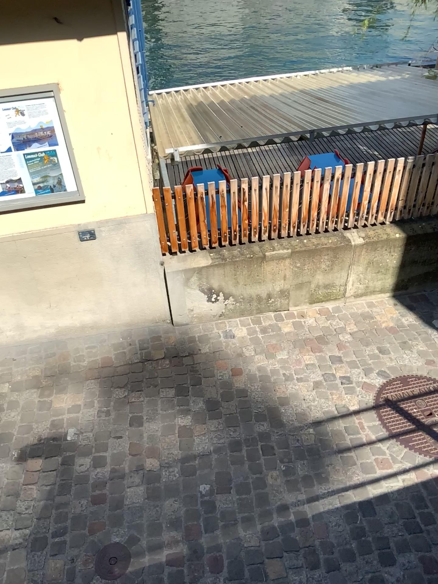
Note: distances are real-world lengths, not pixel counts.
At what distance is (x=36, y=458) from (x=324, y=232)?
8.66 feet

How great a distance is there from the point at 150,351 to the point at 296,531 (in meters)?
1.74

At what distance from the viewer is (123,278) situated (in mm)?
3697

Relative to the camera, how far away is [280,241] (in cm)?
382

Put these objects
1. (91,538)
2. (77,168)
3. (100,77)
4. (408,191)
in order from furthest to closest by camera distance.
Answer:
(408,191), (77,168), (100,77), (91,538)

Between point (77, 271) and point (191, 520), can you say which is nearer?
point (191, 520)

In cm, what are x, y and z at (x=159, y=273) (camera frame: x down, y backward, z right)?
(-13, -372, -46)

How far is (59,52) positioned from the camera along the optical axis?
2.73 metres

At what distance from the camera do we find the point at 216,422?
10.9ft

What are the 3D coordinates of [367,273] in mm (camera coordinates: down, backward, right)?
(-142, -4160, 1263)

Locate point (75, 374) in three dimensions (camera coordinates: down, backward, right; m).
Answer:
(0.63, -3.66, -1.09)

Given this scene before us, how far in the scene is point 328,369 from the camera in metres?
3.73

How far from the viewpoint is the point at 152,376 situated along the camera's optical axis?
12.0 feet

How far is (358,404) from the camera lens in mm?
3438

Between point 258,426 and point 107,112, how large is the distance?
2.25 meters

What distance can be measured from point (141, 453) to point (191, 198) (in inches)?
69.4

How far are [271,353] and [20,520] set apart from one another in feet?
6.79

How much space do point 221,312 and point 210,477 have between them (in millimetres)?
1451

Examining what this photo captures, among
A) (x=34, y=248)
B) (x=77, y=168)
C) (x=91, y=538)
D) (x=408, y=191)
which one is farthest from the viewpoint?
(x=408, y=191)

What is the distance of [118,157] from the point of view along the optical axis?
10.4 ft

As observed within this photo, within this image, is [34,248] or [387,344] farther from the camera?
[387,344]

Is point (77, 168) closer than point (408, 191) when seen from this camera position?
Yes

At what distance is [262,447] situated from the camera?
3.15m
